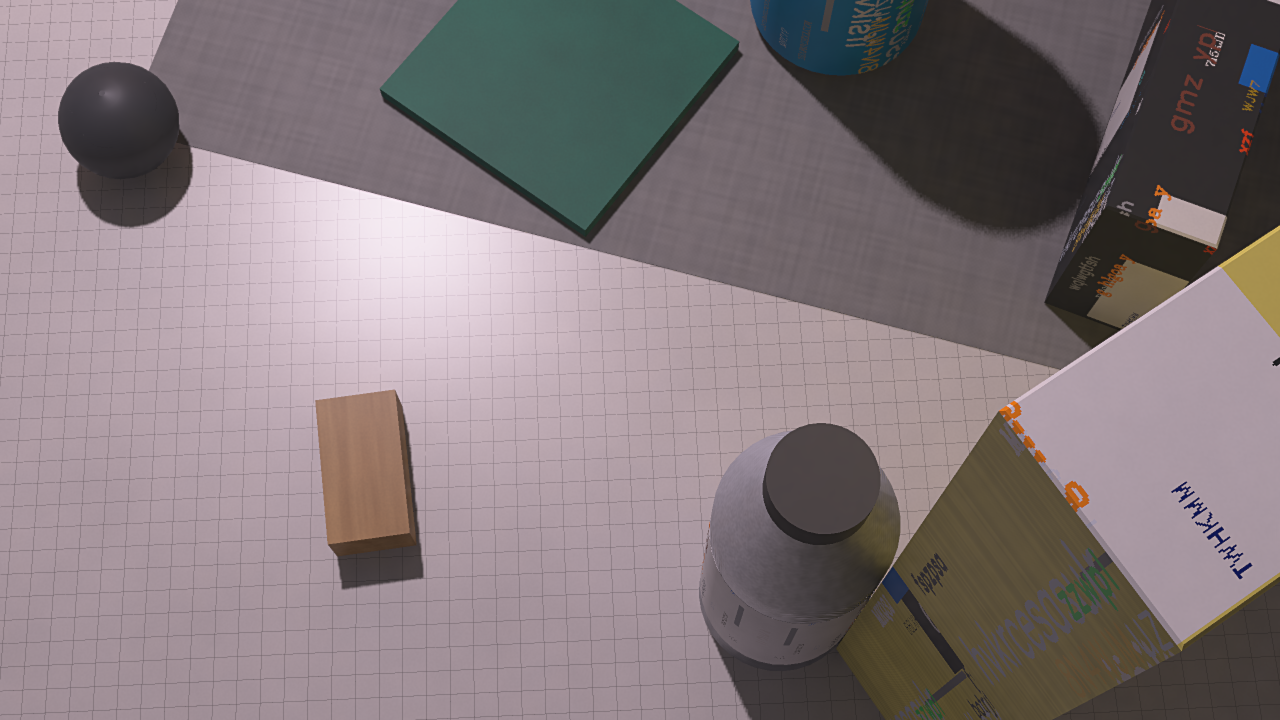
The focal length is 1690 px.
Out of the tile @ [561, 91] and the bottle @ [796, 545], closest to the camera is the bottle.
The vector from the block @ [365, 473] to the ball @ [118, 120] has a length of 0.156 meters.
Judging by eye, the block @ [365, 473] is 0.581 meters from the camera.
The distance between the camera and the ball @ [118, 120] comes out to 0.601 meters.
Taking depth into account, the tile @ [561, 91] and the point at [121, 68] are 0.161 meters apart.
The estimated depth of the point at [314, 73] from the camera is 0.652 meters.
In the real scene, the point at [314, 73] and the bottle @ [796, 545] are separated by 0.305 meters, point to point.
